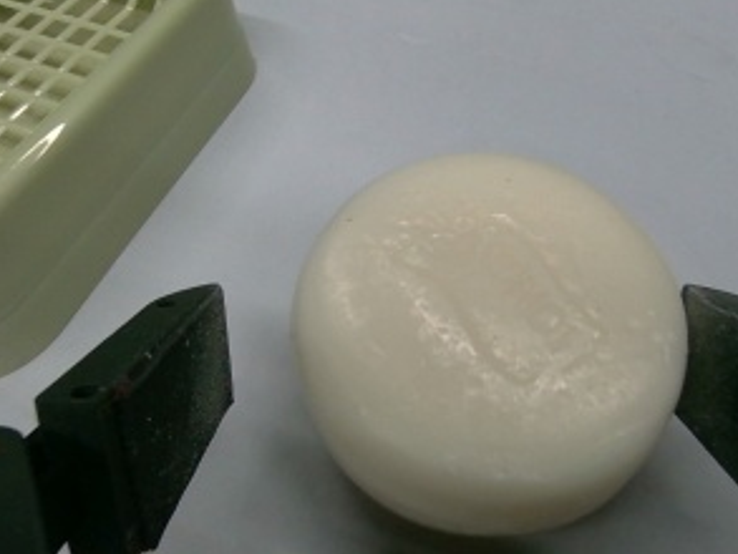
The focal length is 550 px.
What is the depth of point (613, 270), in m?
0.088
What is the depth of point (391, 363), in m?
0.080
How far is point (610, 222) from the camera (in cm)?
9.4
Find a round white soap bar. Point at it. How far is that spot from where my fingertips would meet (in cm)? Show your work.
Where the fingertips would meet: at (445, 326), depth ≈ 11.2 cm
Round white soap bar: at (489, 313), depth ≈ 8.4 cm
Ahead = object depth - fingertip depth = 8.4 - 11.2 = -2.8 cm
Right of the fingertips ≈ 0.5 cm
Down from the fingertips ≈ -0.4 cm
Straight-line distance = √(ahead² + right² + down²) = √((-2.8)² + 0.5² + (-0.4)²) = 2.9 cm
